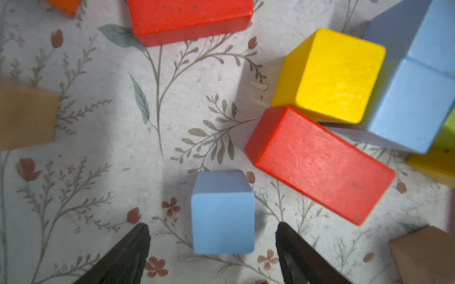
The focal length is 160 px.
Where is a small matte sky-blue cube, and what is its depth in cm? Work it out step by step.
Position in the image: (222, 216)
Endpoints: (191, 213), (255, 211)
Size in the image = sqrt((255 - 191)**2 + (213 - 211)**2) = 64 px
True size ~ 3.0 cm
Distance = focal length * true size / size in the image = 160 * 3.0 / 64 = 7.5 cm
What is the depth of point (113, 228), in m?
0.099
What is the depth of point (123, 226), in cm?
10.0
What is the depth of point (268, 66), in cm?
9.1
